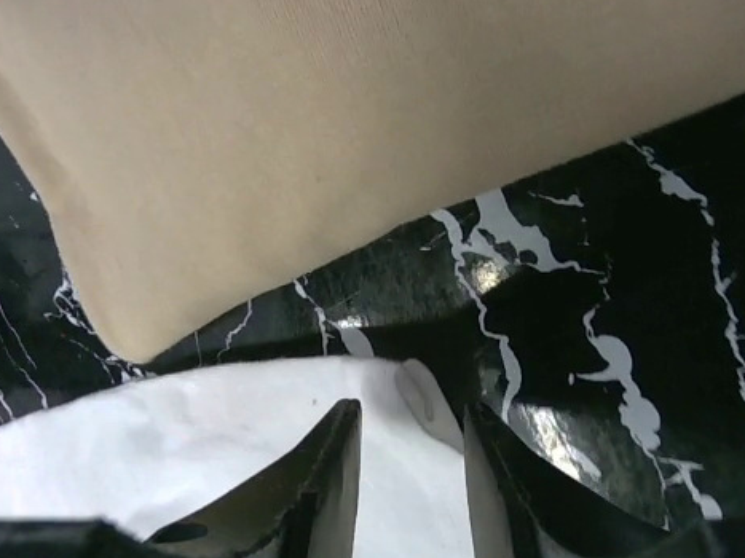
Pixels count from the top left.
**Question:** Should the jaws be shifted right to match up with the cloth at (136, 455)? Reply YES or NO.
**Answer:** NO

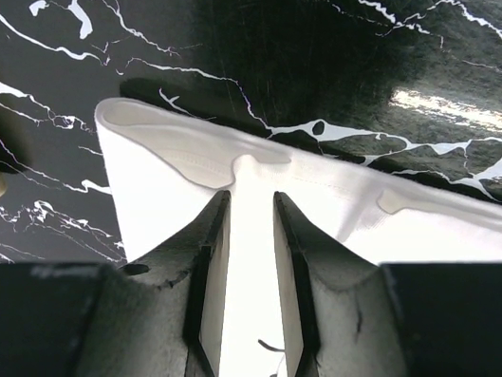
**Question:** Should the jaws be shifted right to match up with the white cloth at (168, 160)? Reply YES or NO.
**Answer:** NO

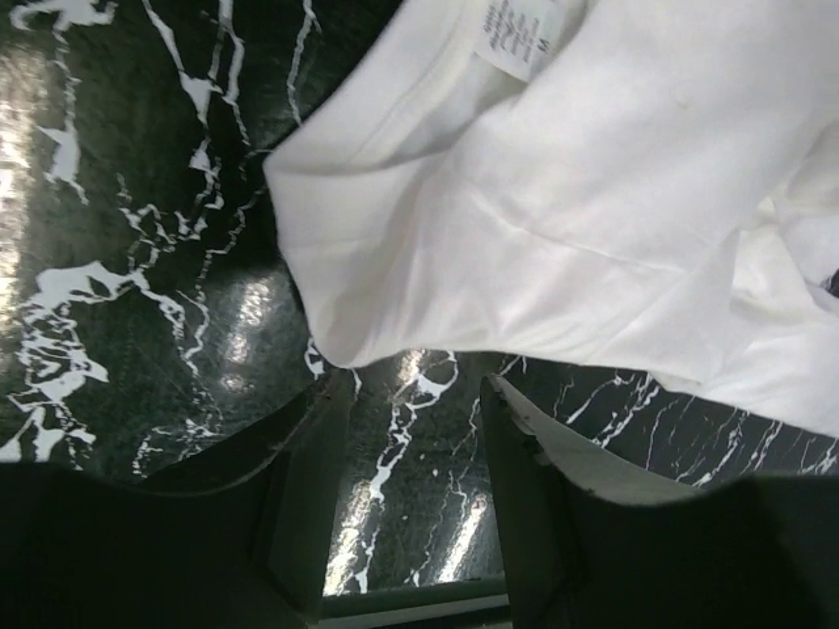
**Question:** Should the jaws be shifted right to match up with the white t-shirt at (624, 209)? Reply YES or NO.
**Answer:** YES

